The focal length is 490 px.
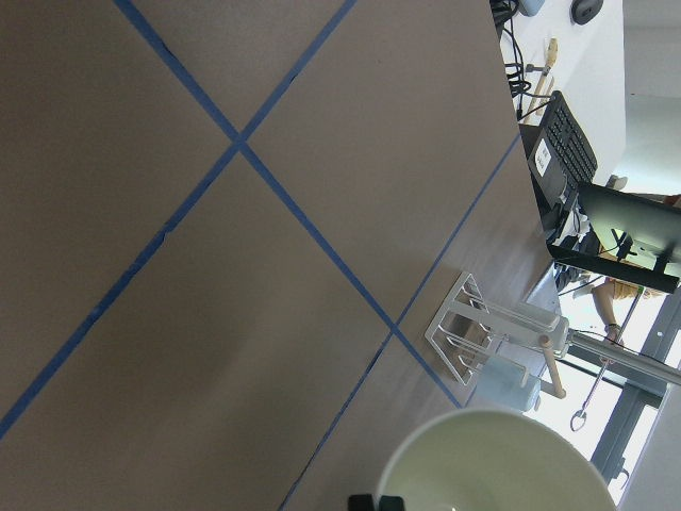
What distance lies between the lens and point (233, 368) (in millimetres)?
519

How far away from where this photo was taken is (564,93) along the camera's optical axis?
3.787ft

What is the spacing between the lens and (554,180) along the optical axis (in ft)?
3.654

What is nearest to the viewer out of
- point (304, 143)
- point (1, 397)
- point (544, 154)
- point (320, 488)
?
point (1, 397)

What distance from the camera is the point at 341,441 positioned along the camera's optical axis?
714 millimetres

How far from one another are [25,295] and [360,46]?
1.253 ft

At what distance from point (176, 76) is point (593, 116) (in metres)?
1.267

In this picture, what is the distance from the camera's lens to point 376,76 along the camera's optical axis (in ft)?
1.776

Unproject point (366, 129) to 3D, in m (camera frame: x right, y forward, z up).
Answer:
(0.029, 0.556, 0.145)

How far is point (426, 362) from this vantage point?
2.745ft

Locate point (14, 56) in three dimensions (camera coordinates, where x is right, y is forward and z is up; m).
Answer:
(-0.203, 0.305, 0.125)

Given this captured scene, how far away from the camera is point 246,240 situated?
1.575 ft

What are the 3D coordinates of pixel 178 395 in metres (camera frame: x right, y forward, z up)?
(-0.157, 0.477, -0.132)

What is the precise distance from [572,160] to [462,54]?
2.506 feet

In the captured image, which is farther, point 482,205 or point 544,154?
point 544,154

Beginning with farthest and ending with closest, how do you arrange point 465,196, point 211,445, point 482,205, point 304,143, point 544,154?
point 544,154, point 482,205, point 465,196, point 211,445, point 304,143

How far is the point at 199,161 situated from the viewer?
0.419m

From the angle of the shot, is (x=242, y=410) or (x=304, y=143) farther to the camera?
(x=242, y=410)

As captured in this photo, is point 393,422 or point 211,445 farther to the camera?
point 393,422

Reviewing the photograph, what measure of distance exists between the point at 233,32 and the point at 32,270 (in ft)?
0.789

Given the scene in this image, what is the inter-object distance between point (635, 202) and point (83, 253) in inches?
39.26

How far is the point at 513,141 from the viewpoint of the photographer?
2.702ft

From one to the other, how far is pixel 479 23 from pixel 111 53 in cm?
48.9
